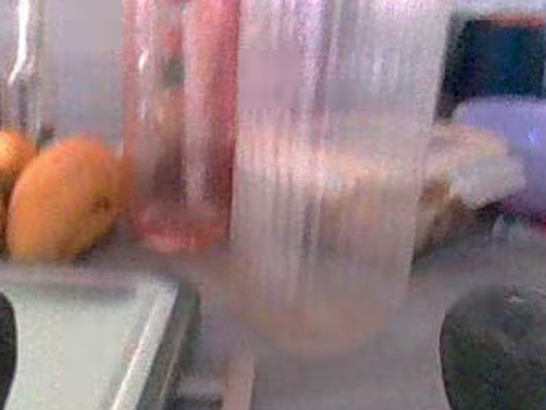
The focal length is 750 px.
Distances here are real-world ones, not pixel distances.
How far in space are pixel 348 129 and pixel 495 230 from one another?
0.767 feet

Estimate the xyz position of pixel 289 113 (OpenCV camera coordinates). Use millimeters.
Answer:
(6, -38, 323)

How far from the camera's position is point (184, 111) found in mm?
437

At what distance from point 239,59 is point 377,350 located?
15.0 centimetres

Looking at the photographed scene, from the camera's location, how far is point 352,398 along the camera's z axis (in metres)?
0.319

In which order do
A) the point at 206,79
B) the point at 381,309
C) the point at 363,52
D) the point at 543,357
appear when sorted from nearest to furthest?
the point at 543,357
the point at 363,52
the point at 381,309
the point at 206,79

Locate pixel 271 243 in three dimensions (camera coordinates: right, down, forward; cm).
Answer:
(-0.1, 1.8, 34.7)

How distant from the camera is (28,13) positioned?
0.561m

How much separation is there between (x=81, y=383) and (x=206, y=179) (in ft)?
0.645

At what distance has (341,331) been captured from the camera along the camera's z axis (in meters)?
0.356

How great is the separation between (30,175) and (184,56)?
111 millimetres

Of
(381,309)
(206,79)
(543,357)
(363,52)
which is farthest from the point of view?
(206,79)

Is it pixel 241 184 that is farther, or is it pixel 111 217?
pixel 111 217

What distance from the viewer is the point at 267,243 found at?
0.347 m

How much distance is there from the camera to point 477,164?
1.488ft

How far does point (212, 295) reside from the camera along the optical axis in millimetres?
403

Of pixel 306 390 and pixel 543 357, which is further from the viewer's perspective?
pixel 306 390

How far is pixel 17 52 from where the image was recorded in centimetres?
56.4

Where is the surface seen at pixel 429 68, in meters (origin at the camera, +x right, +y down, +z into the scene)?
(0.065, -0.057, 0.332)

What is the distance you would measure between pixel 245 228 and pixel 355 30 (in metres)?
0.105

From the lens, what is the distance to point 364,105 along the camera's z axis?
1.058 ft

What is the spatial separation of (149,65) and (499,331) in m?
0.368
